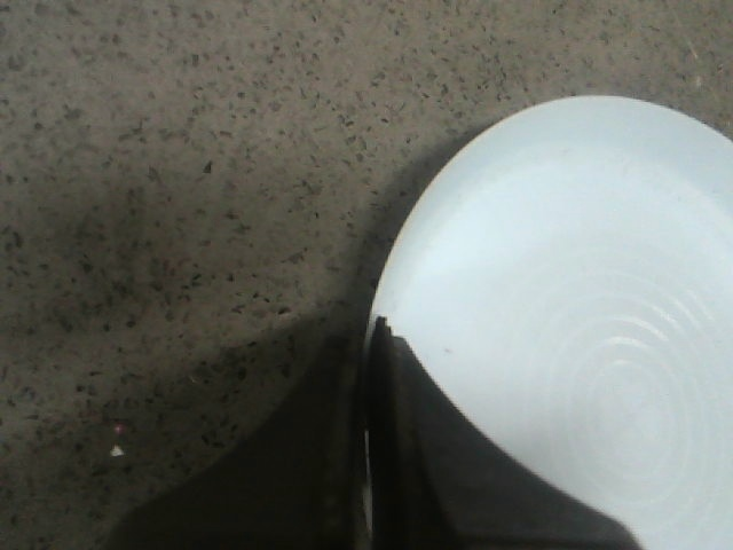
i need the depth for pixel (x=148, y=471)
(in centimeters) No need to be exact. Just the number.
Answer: 12
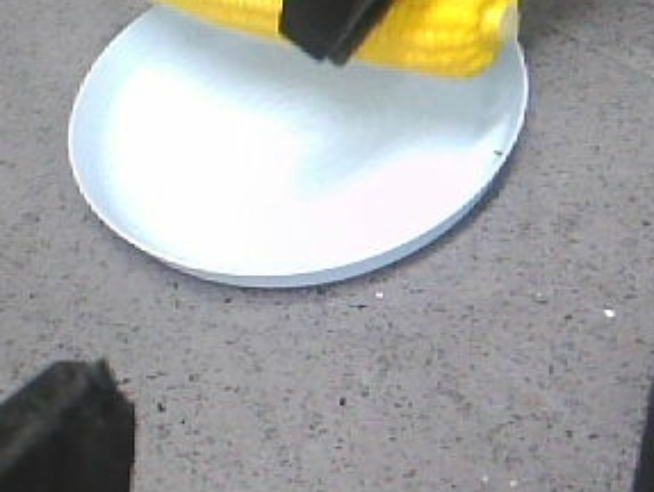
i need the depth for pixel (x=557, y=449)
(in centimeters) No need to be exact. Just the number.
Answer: 35
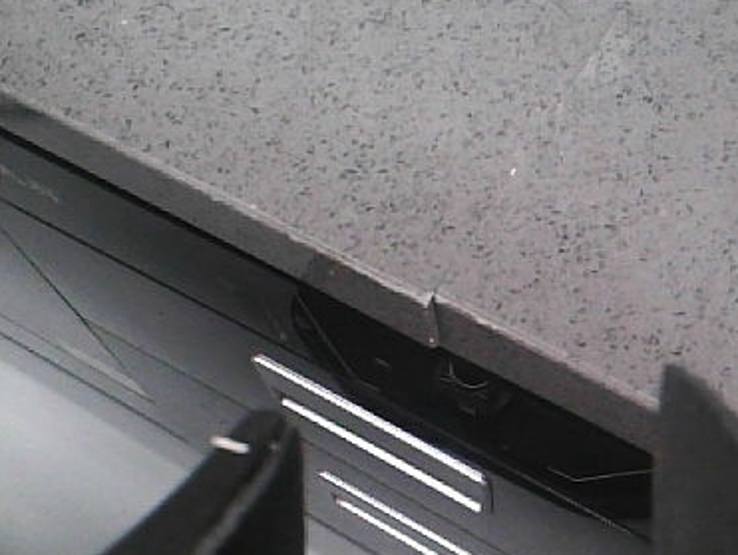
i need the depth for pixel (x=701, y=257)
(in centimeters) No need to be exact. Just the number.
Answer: 33
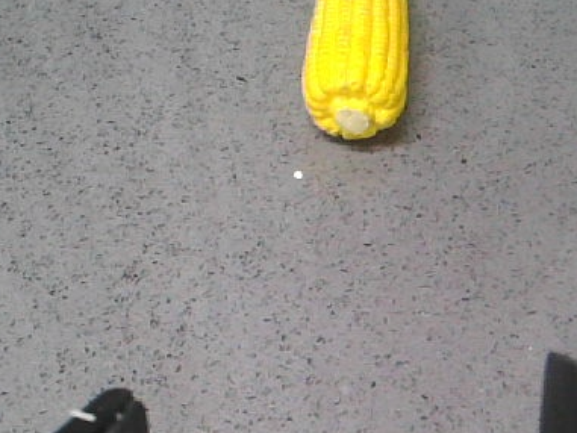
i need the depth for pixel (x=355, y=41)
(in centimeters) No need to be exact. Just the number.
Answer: 36
